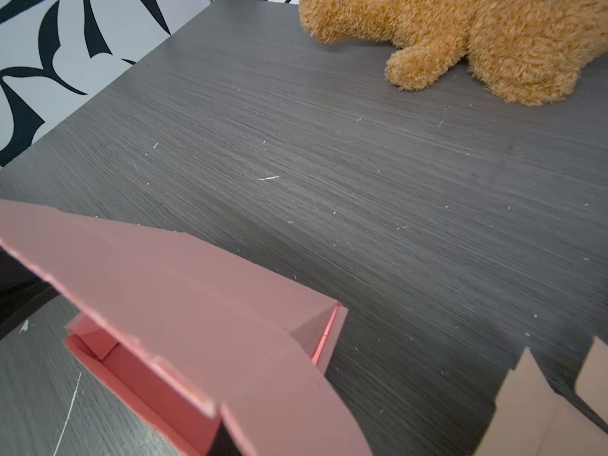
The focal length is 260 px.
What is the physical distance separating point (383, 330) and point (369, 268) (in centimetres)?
4.6

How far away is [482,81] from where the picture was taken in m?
0.30

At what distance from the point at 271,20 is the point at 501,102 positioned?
0.39 metres

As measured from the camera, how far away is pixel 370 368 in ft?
0.61

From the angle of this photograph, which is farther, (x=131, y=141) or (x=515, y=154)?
(x=131, y=141)

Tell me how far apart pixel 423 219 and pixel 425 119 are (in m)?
0.12

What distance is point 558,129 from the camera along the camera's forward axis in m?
0.27

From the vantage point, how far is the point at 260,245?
0.791 ft

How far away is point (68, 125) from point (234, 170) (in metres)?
0.37

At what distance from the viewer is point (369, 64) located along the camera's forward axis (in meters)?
0.36

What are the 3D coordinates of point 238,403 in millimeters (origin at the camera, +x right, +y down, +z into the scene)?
(-14, 34, 51)

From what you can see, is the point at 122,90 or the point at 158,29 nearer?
the point at 122,90

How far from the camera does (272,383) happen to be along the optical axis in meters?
0.06

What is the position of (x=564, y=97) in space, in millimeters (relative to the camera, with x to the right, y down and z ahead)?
(240, -115, 285)

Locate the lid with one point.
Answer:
[192, 295]

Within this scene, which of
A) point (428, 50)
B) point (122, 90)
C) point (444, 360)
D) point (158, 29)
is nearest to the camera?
point (444, 360)

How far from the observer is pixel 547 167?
0.26 m

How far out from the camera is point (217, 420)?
0.17 m
